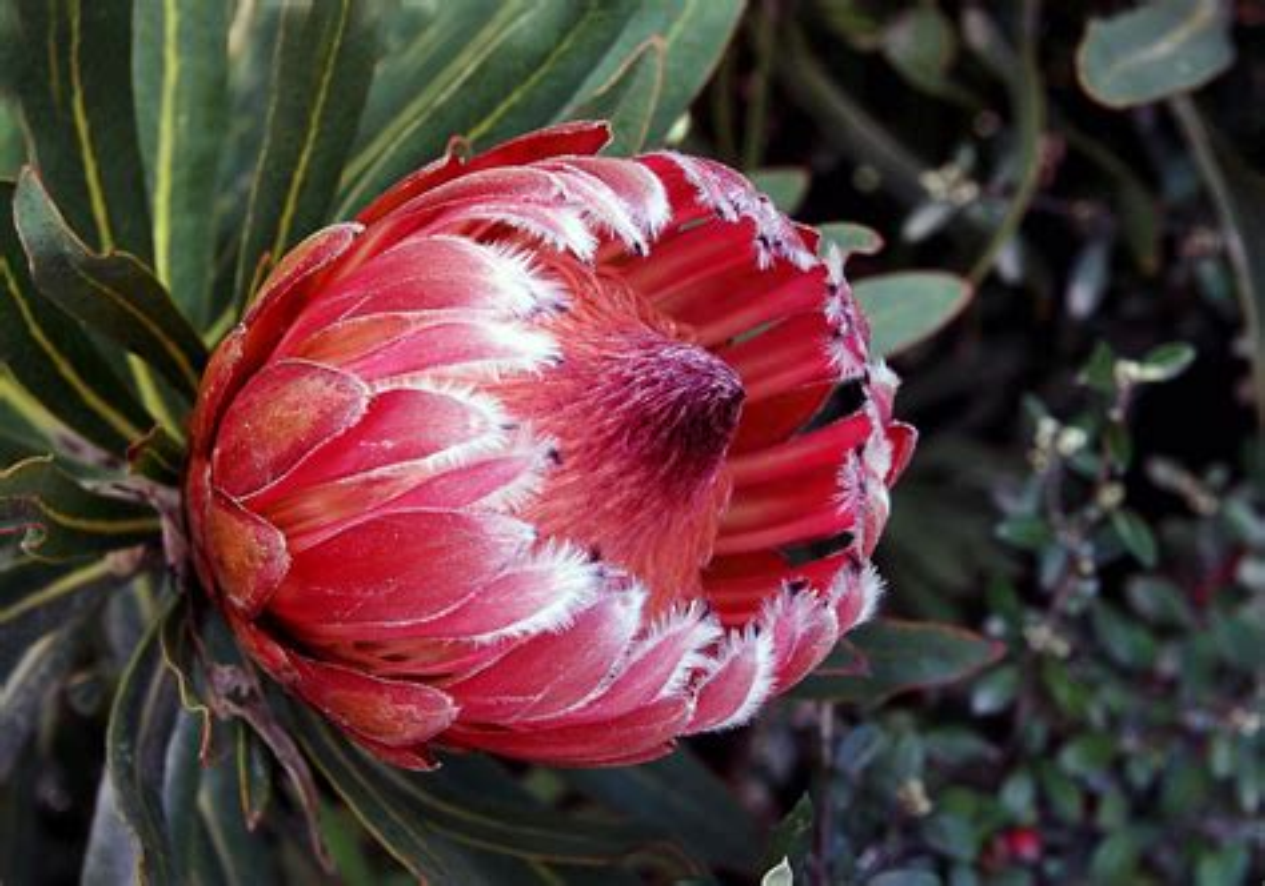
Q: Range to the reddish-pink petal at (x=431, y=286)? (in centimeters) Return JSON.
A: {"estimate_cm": 39.3}
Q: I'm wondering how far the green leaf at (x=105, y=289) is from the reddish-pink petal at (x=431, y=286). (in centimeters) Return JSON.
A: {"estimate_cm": 6.3}
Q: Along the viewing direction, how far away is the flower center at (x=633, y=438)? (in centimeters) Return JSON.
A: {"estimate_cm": 39.9}
